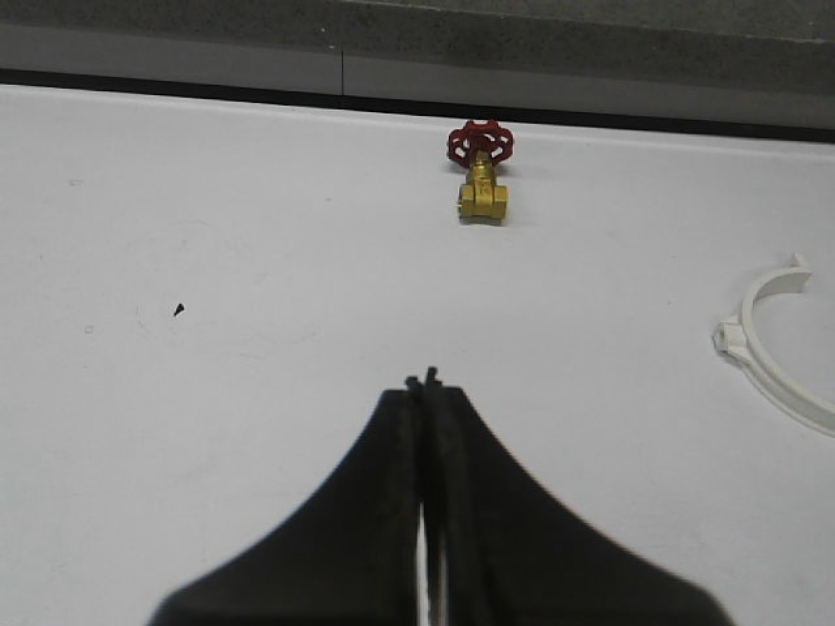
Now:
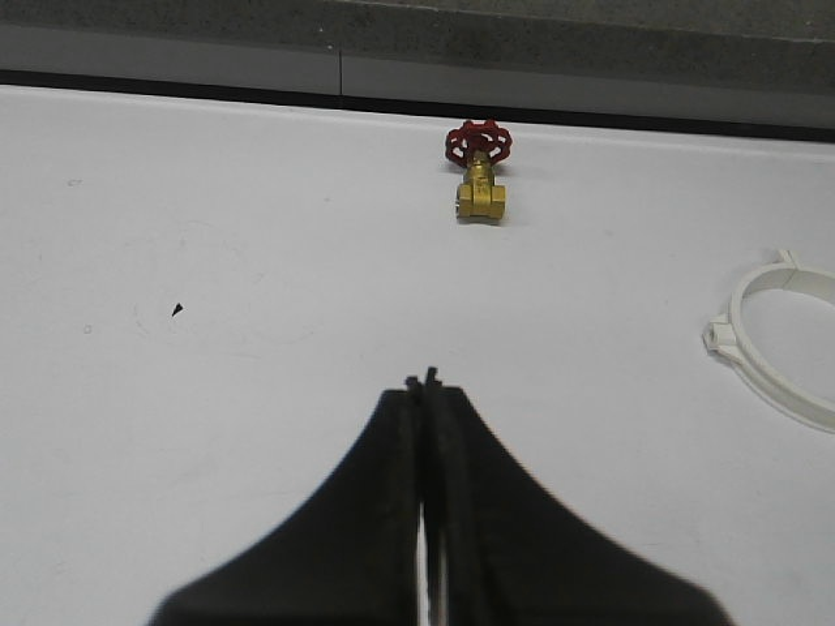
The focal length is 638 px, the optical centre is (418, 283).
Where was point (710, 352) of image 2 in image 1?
[719, 353]
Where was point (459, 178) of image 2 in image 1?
[461, 178]
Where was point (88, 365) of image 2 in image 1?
[89, 365]
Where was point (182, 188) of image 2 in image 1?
[183, 188]
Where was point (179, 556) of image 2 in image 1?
[180, 556]
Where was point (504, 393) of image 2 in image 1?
[506, 393]
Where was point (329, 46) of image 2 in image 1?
[331, 46]
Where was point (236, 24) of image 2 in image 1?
[238, 23]
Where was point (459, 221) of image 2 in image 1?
[461, 221]
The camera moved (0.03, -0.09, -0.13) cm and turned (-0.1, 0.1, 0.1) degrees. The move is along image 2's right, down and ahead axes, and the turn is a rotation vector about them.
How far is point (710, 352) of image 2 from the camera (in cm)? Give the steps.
Match in image 1: (719, 353)
Lens distortion: small
Without the rotation = (719, 353) rotated by (0.1, -0.1, -0.1) degrees = (718, 351)
Parallax in x = 718 - 710 = 8 px, too small to triangulate
Estimated depth ≈ 41.1 cm
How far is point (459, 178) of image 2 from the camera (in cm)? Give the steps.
Match in image 1: (461, 178)
Lens distortion: small
Without the rotation = (461, 178) rotated by (0.1, -0.1, -0.1) degrees = (460, 177)
Parallax in x = 460 - 459 = 1 px, too small to triangulate
Estimated depth ≈ 50.8 cm
